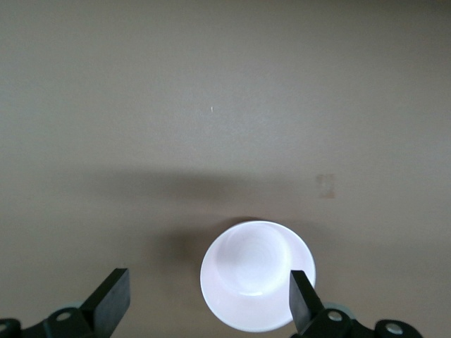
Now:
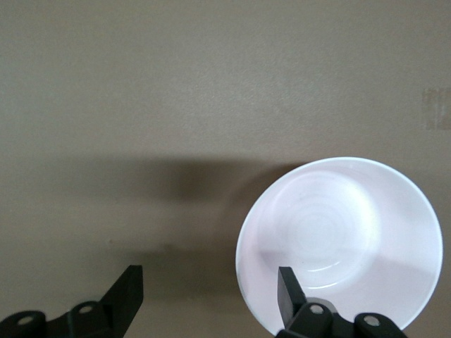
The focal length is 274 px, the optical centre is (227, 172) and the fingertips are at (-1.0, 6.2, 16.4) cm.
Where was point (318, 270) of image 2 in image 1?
[251, 283]
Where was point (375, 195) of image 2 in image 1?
[287, 240]
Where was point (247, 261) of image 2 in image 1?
[208, 269]
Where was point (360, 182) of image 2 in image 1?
[280, 232]
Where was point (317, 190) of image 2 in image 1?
[255, 234]
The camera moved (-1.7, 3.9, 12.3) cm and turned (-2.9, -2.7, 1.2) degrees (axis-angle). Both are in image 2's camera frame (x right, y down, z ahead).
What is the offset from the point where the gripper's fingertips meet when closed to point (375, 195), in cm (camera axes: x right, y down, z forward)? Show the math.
In image 1: (287, 240)
Lens distortion: small
Corrected for the turn = (287, 240) rotated by (2.9, 2.7, -1.2) degrees = (301, 225)
Parallax in x = 301 - 375 = -74 px
Pixels from centre = 301 - 227 = 74 px
Depth = (focal length · move right - pixels from centre · move ahead) / parallax = (274 · (-1.7) - 74 · 12.3) / (-74) = (-465.8 - 910.2) / (-74) = -1376 / (-74) = 18.6 cm
Right of the camera = (x - centre x) · depth / focal length = (375 - 227) · 18.6 / 274 = 10.0 cm
Down from the camera = (y - centre y) · depth / focal length = (195 - 172) · 18.6 / 274 = 1.6 cm
Offset = (right, down, depth) - fingertips = (10.0, 1.6, 18.6) - (-1.0, 6.2, 16.4) = (11.0, -4.6, 2.2) cm
Between the fingers? no
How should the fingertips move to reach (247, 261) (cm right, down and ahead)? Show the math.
In image 1: (208, 269)
Lens distortion: small
Corrected for the turn = (208, 269) rotated by (2.9, 2.7, -1.2) degrees = (223, 254)
Parallax in x = 223 - 247 = -24 px
Pixels from centre = 223 - 227 = -4 px
Depth = (focal length · move right - pixels from centre · move ahead) / parallax = (274 · (-1.7) - (-4) · 12.3) / (-24) = (-465.8 - (-49.2)) / (-24) = -416.6 / (-24) = 17.4 cm
Right of the camera = (x - centre x) · depth / focal length = (247 - 227) · 17.4 / 274 = 1.3 cm
Down from the camera = (y - centre y) · depth / focal length = (261 - 172) · 17.4 / 274 = 5.7 cm
Offset = (right, down, depth) - fingertips = (1.3, 5.7, 17.4) - (-1.0, 6.2, 16.4) = (2.3, -0.5, 1.0) cm
Between the fingers? maybe
